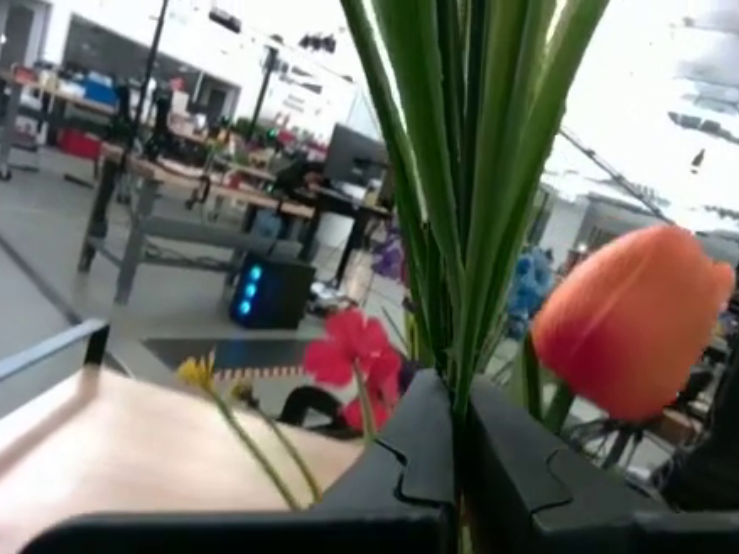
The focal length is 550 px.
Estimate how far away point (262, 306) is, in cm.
366.6
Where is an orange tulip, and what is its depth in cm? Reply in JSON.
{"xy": [621, 328], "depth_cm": 11.8}
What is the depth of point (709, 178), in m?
4.812
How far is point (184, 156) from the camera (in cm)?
352.4
